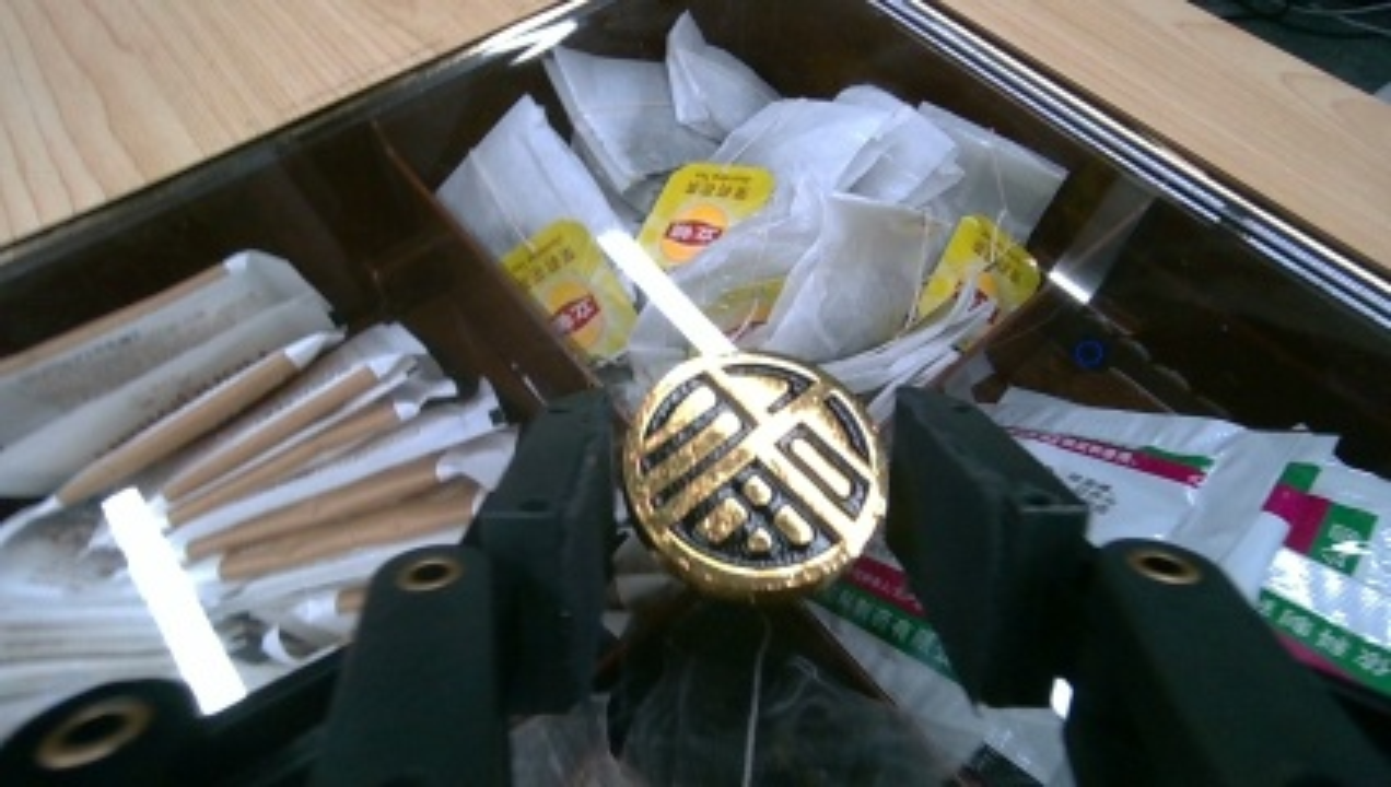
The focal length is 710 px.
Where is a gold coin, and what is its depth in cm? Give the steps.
Location: (756, 467)
Edges: (624, 477), (884, 477)
Size in pixels = 884 - 624 = 260 px
Actual size ≈ 3.2 cm
Distance = focal length × actual size / size in pixels = 710 × 3.2 / 260 = 8.7 cm
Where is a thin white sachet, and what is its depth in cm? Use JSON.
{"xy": [723, 93], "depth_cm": 19.0}
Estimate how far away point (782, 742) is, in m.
0.097
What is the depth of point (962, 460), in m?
0.078
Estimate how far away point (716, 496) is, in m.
0.086
